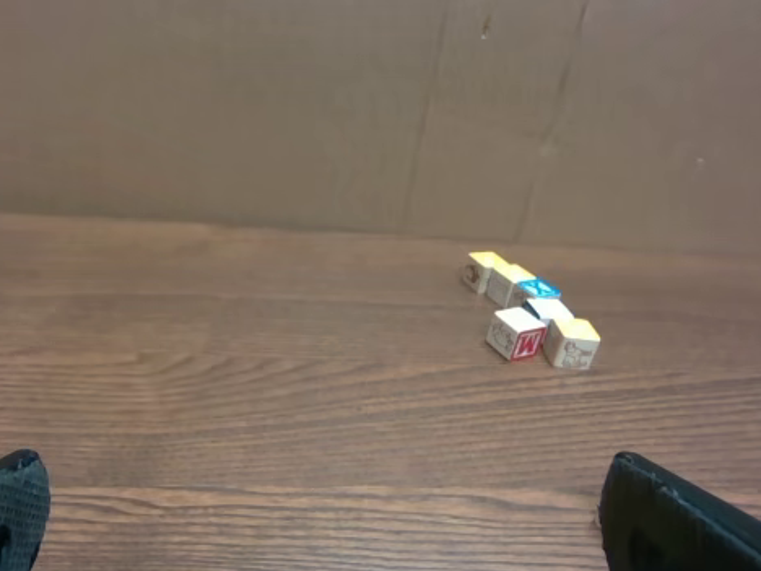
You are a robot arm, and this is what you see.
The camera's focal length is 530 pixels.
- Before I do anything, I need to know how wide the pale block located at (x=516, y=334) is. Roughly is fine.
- About 0.04 m.
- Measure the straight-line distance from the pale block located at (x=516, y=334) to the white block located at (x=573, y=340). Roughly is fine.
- About 0.04 m.
